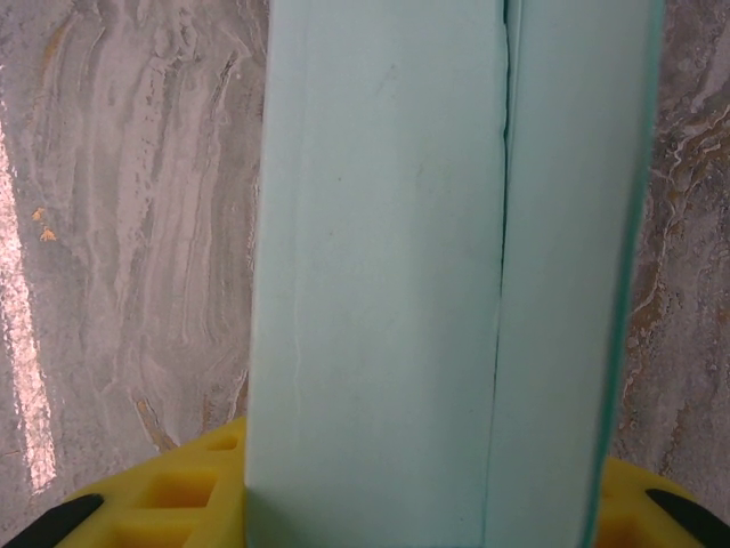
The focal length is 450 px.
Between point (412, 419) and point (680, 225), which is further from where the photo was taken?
point (680, 225)

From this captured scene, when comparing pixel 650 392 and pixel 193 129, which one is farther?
pixel 650 392

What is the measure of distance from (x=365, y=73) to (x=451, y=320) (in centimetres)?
4.0

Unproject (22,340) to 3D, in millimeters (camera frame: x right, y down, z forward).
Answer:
(-117, 23, 150)

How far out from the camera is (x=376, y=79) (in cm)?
6.9

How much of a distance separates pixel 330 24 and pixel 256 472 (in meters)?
0.069

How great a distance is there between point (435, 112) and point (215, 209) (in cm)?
11.5

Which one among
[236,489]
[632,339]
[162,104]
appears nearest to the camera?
[236,489]

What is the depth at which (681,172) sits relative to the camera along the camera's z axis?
0.662 ft

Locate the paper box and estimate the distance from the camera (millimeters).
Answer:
[389,284], 67 millimeters

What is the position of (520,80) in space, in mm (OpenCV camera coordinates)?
(22, -28, 63)

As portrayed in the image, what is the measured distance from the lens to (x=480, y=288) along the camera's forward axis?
0.066 meters

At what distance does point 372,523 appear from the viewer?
6.5 cm

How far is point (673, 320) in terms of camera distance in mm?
202

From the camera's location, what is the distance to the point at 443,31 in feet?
0.223

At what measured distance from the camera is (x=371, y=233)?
0.222 ft

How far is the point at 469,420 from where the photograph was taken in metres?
0.065

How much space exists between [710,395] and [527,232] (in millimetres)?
210
